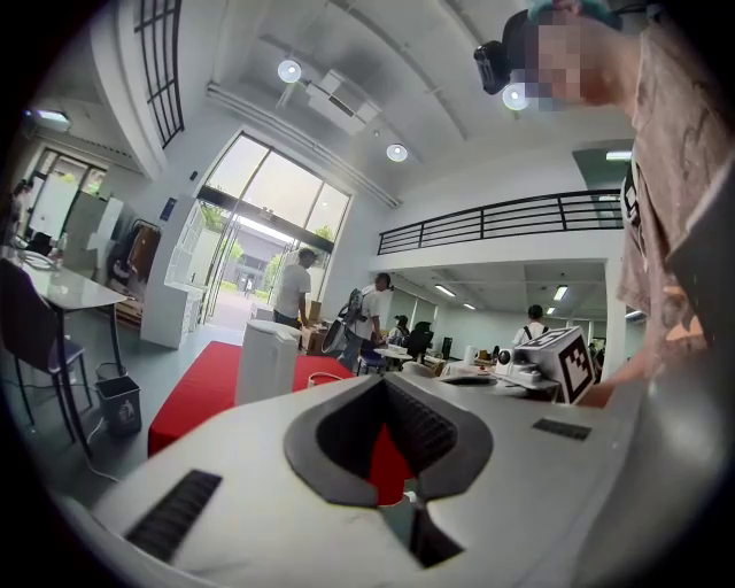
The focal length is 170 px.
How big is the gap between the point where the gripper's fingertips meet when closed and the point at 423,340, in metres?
2.436

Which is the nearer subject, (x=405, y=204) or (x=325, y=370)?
(x=325, y=370)

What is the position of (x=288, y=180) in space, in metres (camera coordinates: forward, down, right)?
(3.349, -2.502, -1.991)

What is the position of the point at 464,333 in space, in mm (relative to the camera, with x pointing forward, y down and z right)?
(5828, 1612, 3246)

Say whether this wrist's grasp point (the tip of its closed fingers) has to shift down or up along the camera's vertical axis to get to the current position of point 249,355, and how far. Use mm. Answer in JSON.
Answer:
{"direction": "down", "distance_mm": 70}

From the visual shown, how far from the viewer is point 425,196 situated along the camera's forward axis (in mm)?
4028

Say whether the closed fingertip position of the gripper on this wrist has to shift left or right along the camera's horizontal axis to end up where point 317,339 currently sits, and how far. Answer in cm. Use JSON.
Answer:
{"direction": "left", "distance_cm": 105.2}

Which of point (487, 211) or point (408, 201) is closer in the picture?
point (487, 211)

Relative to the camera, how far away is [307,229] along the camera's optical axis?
12.121ft

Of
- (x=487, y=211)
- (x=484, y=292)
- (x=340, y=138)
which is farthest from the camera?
(x=484, y=292)

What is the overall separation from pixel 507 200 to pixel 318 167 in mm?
4084

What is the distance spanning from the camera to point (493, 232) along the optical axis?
2.650 m

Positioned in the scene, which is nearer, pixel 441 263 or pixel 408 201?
pixel 441 263

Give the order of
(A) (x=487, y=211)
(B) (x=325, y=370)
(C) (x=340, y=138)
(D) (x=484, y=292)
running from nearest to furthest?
1. (B) (x=325, y=370)
2. (A) (x=487, y=211)
3. (C) (x=340, y=138)
4. (D) (x=484, y=292)

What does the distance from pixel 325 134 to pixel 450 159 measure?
3.166 metres

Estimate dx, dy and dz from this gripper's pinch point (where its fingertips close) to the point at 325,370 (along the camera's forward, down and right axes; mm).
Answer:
(674, 342, -252)

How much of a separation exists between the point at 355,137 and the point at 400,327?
14.825ft

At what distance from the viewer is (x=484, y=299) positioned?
4986 millimetres

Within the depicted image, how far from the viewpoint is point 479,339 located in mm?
5421

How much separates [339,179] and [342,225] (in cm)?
119.0

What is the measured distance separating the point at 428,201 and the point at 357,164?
205.5 cm

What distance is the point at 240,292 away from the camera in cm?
304.5

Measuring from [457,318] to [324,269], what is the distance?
507.4 cm

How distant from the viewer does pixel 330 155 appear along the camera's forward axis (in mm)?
3374

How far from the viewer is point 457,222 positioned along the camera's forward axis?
3.208m

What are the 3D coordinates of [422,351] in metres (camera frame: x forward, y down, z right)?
(2.382, 0.905, 0.672)

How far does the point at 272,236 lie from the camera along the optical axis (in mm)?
3402
